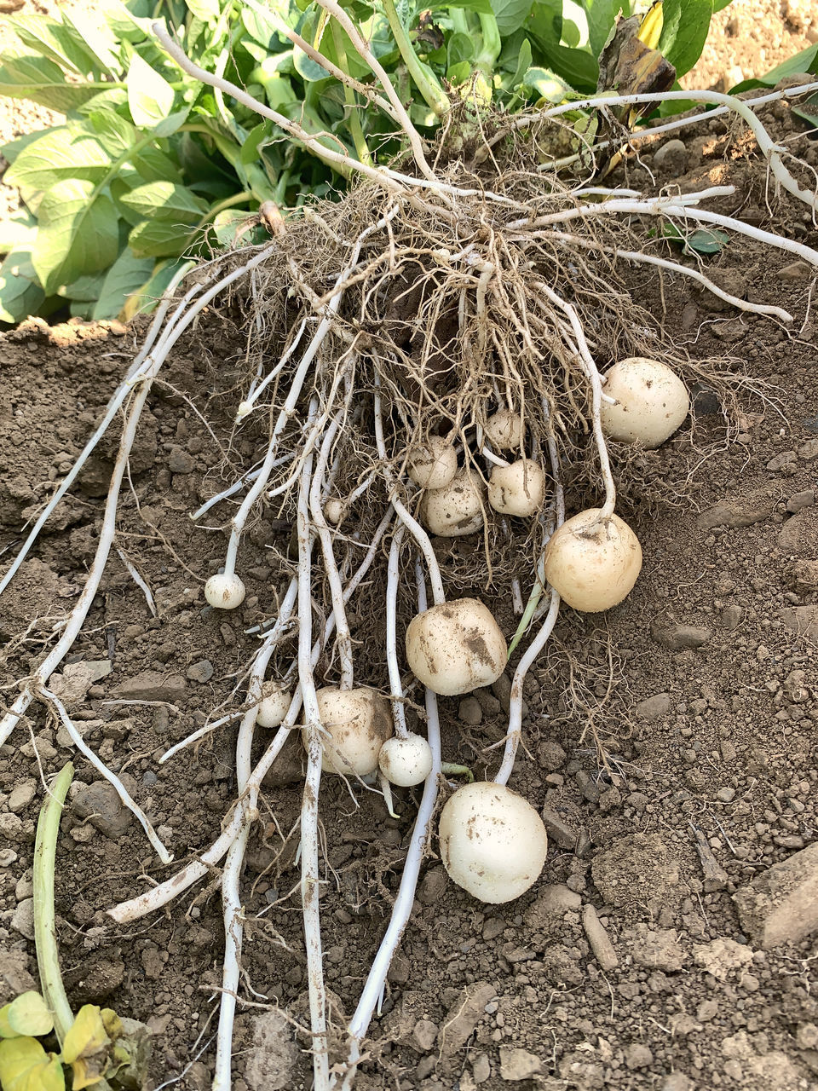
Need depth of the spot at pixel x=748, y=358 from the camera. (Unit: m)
Close to 0.494 m.
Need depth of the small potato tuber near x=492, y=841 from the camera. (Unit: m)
Close to 0.395 m.
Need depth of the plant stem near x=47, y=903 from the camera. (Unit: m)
Close to 0.406 m.
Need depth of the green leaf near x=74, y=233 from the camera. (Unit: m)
Close to 0.606 m.
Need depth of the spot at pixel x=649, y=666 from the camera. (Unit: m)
Close to 0.451 m.
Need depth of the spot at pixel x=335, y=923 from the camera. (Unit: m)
Close to 0.422 m.
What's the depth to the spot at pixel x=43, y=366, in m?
I'd estimate 0.546 m.
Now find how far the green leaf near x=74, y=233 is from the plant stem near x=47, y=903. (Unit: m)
About 0.373 m, straight-line.
